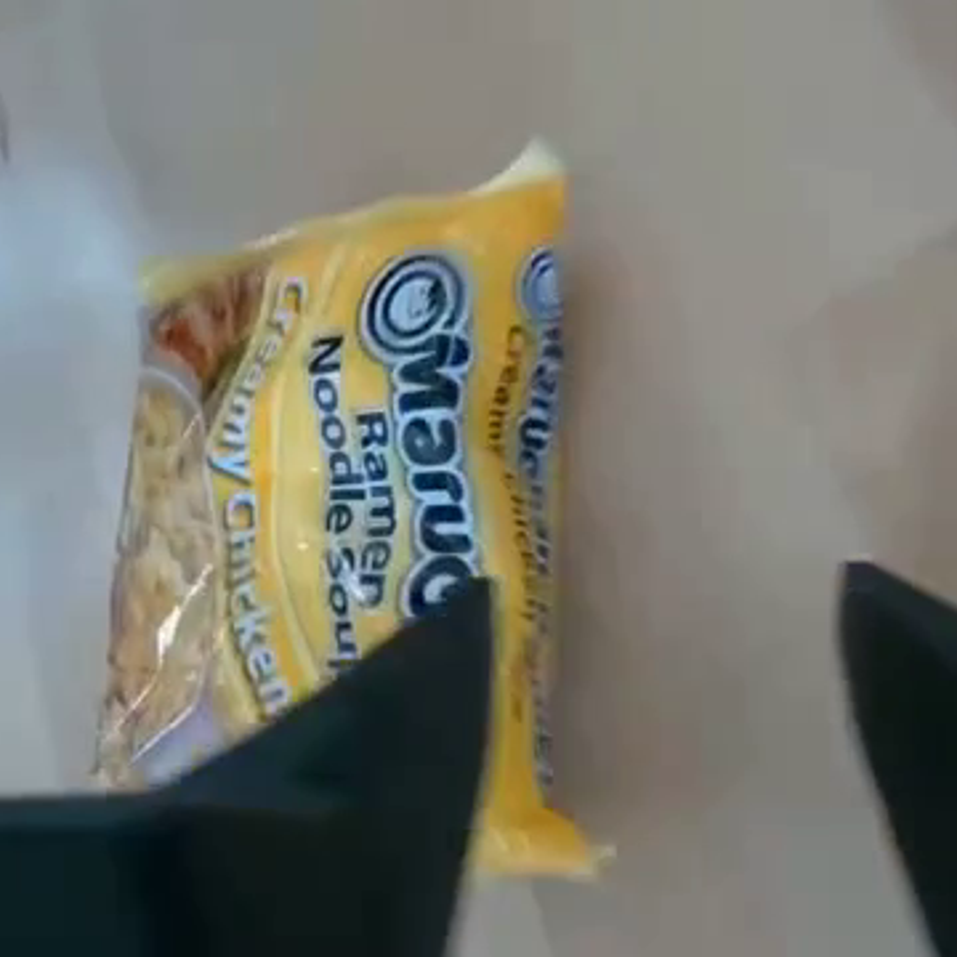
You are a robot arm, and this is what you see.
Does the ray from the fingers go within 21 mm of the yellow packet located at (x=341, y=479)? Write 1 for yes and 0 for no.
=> 0
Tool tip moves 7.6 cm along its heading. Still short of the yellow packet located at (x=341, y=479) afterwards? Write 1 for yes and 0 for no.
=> 0
